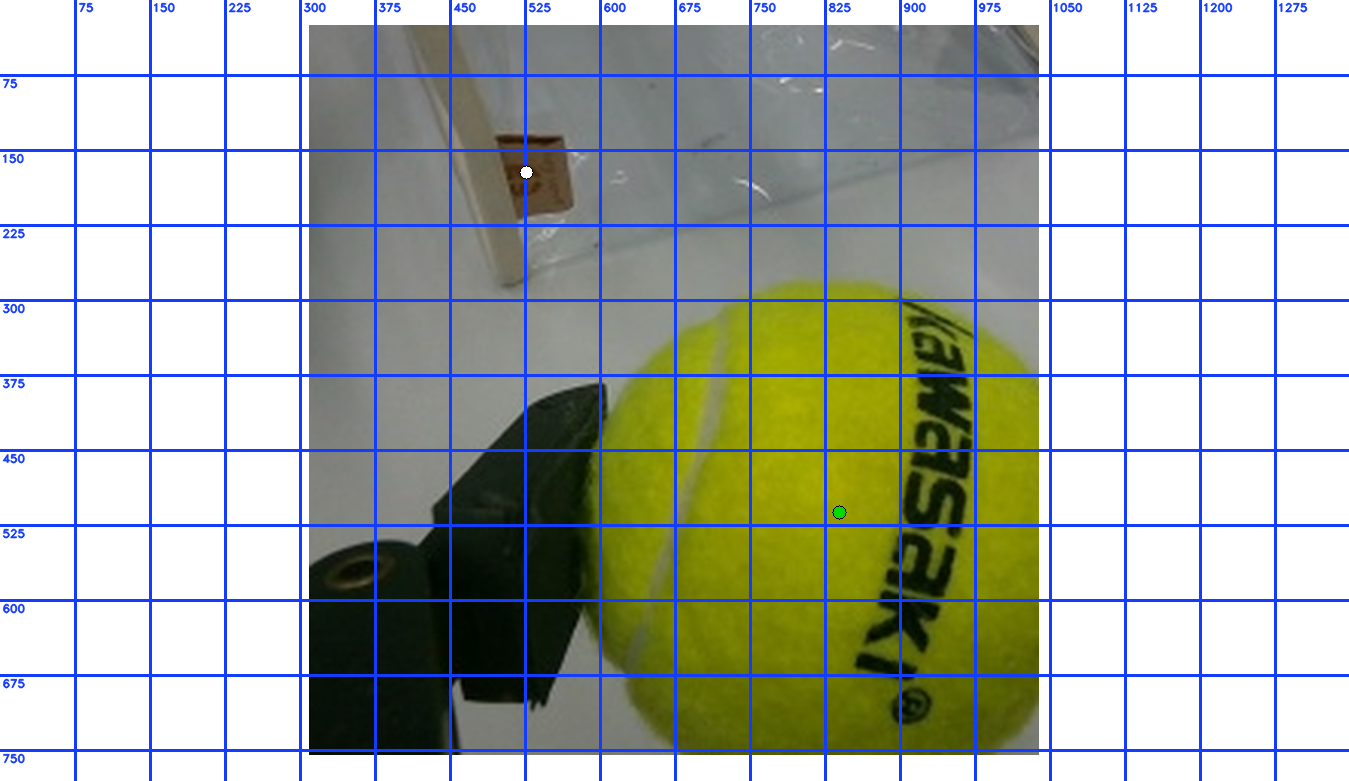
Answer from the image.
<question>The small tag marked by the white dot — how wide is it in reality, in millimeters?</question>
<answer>approx. 18 millimeters</answer>
